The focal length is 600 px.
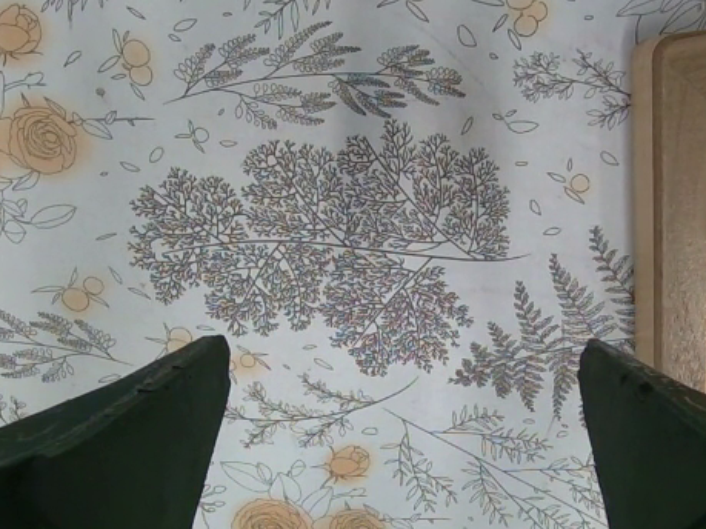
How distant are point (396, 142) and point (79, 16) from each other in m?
0.125

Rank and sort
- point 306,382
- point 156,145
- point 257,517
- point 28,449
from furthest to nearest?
point 257,517 → point 306,382 → point 156,145 → point 28,449

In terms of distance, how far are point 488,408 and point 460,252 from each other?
0.074 metres

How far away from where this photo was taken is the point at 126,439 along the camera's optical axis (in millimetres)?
98

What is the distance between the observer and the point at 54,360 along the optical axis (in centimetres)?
27.7

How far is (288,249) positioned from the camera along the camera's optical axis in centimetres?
24.9

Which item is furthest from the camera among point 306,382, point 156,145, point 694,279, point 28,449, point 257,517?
point 257,517

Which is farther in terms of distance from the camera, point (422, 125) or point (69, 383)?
point (69, 383)

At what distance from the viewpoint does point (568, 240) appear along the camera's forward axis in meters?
0.235

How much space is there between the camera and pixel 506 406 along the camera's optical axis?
0.854 feet

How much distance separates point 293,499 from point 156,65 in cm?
20.0

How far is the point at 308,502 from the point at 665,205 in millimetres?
206

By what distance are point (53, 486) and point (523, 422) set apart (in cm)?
22.0

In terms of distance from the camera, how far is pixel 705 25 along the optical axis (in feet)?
0.672

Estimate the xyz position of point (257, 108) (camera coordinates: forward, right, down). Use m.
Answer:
(0.233, -0.036, -0.059)

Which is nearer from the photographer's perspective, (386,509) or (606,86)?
(606,86)

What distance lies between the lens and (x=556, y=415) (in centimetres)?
25.9

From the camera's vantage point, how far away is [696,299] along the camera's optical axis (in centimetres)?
21.0

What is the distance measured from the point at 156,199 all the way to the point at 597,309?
0.611 feet

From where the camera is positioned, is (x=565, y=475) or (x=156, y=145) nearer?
(x=156, y=145)

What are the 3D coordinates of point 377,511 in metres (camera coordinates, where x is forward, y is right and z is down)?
(0.285, 0.012, 0.118)

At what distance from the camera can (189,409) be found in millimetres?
126

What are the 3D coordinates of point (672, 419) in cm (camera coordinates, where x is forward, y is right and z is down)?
(9.1, 5.1, 2.5)
